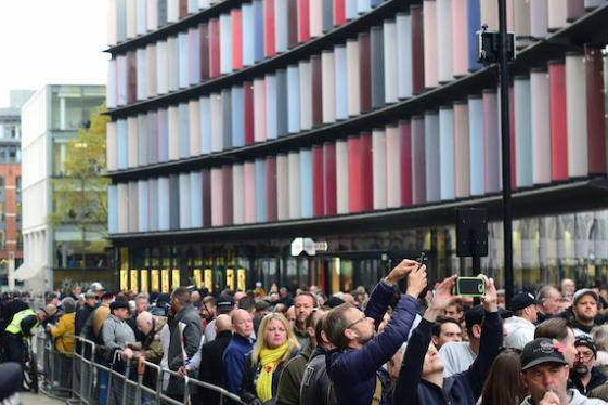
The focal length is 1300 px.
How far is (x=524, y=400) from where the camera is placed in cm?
616

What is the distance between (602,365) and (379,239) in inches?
1145

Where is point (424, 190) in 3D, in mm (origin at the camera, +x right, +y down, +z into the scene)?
(3122, -321, 34225)

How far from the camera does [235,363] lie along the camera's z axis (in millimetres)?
12351

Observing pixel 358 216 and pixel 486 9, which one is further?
pixel 358 216

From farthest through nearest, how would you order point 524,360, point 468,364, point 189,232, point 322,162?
1. point 189,232
2. point 322,162
3. point 468,364
4. point 524,360

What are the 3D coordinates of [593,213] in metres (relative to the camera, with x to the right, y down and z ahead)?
(5.54, 0.22, 25.43)

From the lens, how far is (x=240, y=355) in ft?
40.6

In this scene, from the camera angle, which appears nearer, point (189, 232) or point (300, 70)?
point (300, 70)

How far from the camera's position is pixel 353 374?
752 centimetres

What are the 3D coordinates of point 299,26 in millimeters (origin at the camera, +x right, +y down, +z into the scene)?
(-151, -5852, 43569)

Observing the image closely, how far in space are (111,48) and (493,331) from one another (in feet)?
170

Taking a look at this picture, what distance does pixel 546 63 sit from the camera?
88.2ft

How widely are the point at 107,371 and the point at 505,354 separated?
1321cm

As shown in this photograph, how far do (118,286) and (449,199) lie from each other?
1202 inches

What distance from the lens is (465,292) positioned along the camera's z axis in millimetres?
8046

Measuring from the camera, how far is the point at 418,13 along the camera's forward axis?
34.0 meters

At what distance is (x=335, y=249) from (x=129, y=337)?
23793mm

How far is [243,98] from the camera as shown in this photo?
49.6m

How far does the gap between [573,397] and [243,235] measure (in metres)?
45.0

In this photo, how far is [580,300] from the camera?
12322 mm

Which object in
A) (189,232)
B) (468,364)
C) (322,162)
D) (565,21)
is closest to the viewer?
(468,364)

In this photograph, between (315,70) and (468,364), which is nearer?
(468,364)
